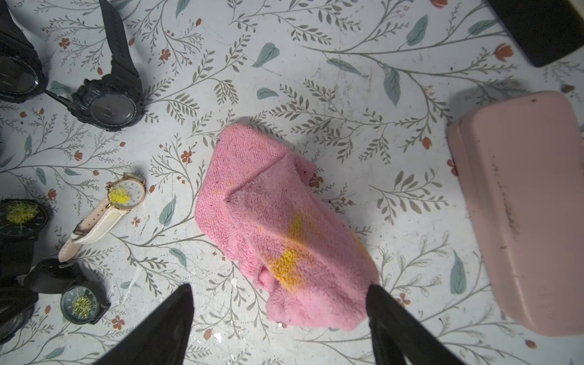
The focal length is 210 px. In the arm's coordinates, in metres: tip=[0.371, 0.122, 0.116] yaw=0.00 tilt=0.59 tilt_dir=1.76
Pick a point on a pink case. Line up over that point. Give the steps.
Pink case: pixel (521, 214)
Where the gripper would land: (292, 267)
Offset right in the image ≈ 0.168 m
Offset up in the image ≈ 0.033 m
Image right, in the arm's axes = (cos(yaw), sin(yaw)) = (cos(0.00), sin(0.00)) = (1.000, 0.000)
Image up, in the arm's axes = (-sin(yaw), cos(yaw)) = (0.000, 1.000)
Move = offset right · image right + offset up · image up = 0.168 · (1.000, 0.000) + 0.033 · (0.000, 1.000) = (0.168, 0.033) m
Target = tip + move = (0.371, 0.122) + (0.168, 0.033) = (0.539, 0.155) m
Length of the move = √(0.168² + 0.033²) = 0.171 m
Already lined up (within 0.02 m)? 0.171 ≥ 0.02, so no
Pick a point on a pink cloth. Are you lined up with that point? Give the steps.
Pink cloth: pixel (277, 227)
Where the gripper would land: (292, 267)
Offset right in the image ≈ -0.011 m
Offset up in the image ≈ 0.024 m
Image right, in the arm's axes = (cos(yaw), sin(yaw)) = (cos(0.00), sin(0.00)) = (1.000, 0.000)
Image up, in the arm's axes = (-sin(yaw), cos(yaw)) = (0.000, 1.000)
Move = offset right · image right + offset up · image up = -0.011 · (1.000, 0.000) + 0.024 · (0.000, 1.000) = (-0.011, 0.024) m
Target = tip + move = (0.371, 0.122) + (-0.011, 0.024) = (0.360, 0.146) m
Length of the move = √((-0.011)² + 0.024²) = 0.026 m
Lined up (within 0.02 m)? 0.026 ≥ 0.02, so no
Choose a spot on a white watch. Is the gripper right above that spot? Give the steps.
White watch: pixel (126, 192)
Where the gripper would land: (292, 267)
Offset right in the image ≈ -0.176 m
Offset up in the image ≈ 0.050 m
Image right, in the arm's axes = (cos(yaw), sin(yaw)) = (cos(0.00), sin(0.00)) = (1.000, 0.000)
Image up, in the arm's axes = (-sin(yaw), cos(yaw)) = (0.000, 1.000)
Move = offset right · image right + offset up · image up = -0.176 · (1.000, 0.000) + 0.050 · (0.000, 1.000) = (-0.176, 0.050) m
Target = tip + move = (0.371, 0.122) + (-0.176, 0.050) = (0.195, 0.172) m
Length of the move = √((-0.176)² + 0.050²) = 0.183 m
Lined up (within 0.02 m)? 0.183 ≥ 0.02, so no
